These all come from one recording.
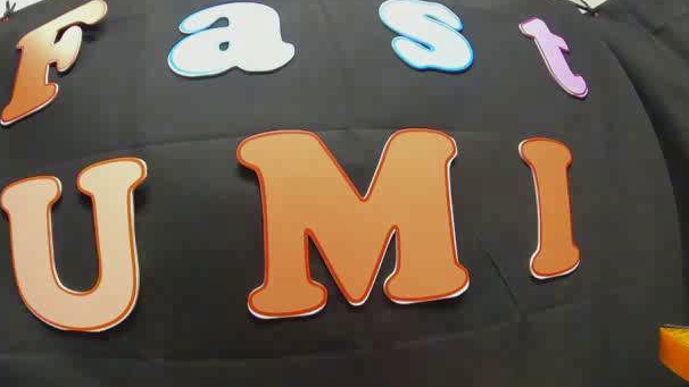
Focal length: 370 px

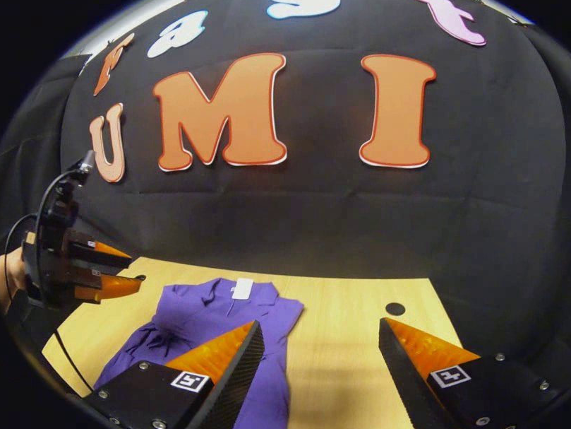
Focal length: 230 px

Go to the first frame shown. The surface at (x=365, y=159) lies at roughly 0.630 meters from the camera.
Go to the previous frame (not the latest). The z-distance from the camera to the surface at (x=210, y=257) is 0.545 meters.
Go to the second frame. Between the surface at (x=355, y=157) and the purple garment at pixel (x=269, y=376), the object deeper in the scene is the surface at (x=355, y=157).
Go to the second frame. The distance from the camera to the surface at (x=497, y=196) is 0.414 meters.
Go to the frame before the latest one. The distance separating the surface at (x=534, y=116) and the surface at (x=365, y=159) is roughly 0.453 meters.
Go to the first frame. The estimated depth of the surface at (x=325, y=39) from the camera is 0.695 meters.
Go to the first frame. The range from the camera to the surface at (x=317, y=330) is 0.562 meters.
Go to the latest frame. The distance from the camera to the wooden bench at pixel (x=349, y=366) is 0.337 meters.
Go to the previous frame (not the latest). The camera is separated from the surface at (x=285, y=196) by 0.583 meters.
